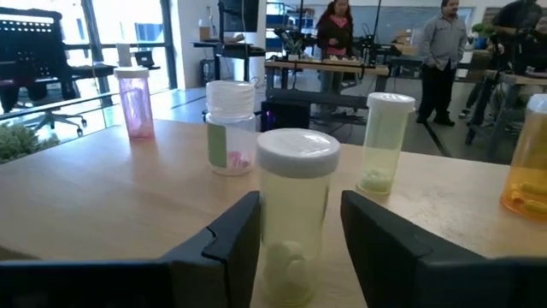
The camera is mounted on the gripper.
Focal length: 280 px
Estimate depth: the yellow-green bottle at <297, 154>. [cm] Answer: 8.0 centimeters
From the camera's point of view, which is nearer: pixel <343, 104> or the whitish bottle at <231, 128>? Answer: the whitish bottle at <231, 128>
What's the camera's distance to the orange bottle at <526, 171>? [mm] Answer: 162 millimeters
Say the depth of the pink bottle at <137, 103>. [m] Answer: 0.244 meters
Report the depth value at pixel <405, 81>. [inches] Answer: 176.1 inches
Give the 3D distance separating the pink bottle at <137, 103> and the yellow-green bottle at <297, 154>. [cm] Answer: 21.5 centimeters
